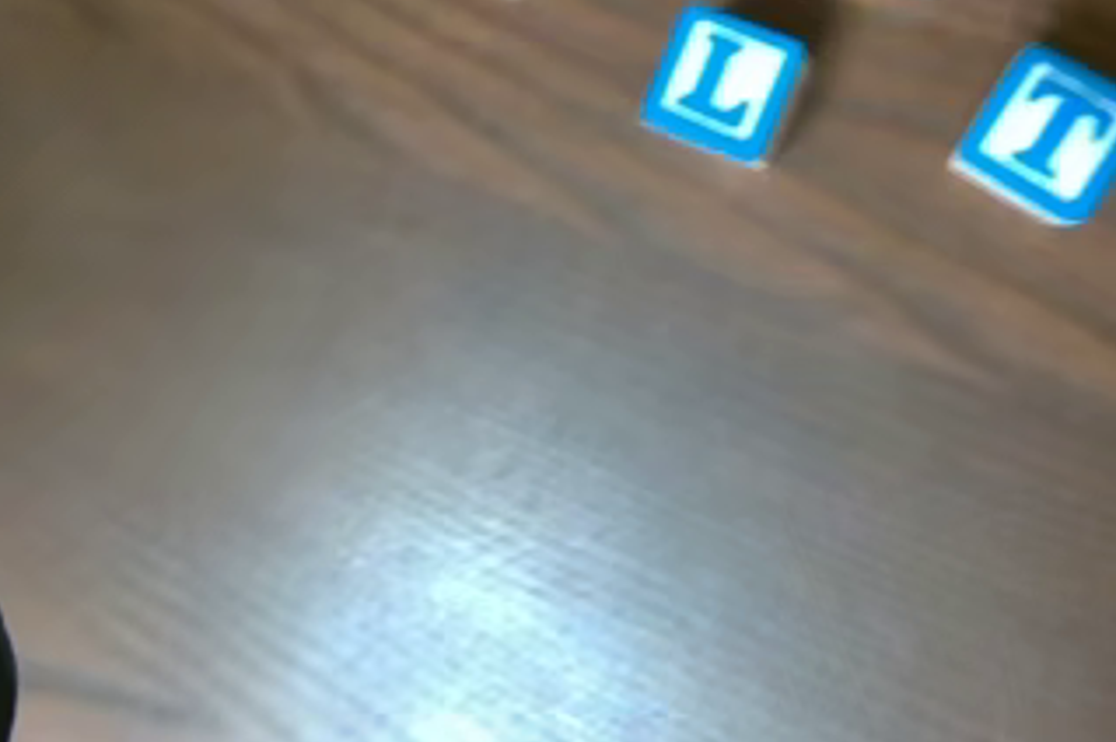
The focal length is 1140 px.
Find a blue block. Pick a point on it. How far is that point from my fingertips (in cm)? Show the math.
Where the fingertips would meet: at (542, 635), depth ≈ 9.5 cm
Blue block: at (722, 89), depth ≈ 26.6 cm
Forward = object depth − fingertip depth = 26.6 − 9.5 = 17.1 cm
Right of the fingertips ≈ 4.2 cm
Down from the fingertips ≈ -6.5 cm
Straight-line distance = √(forward² + right² + down²) = √(17.1² + 4.2² + (-6.5)²) = 18.8 cm
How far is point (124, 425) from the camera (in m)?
0.349
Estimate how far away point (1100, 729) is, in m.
0.270
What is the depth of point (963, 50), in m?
0.280
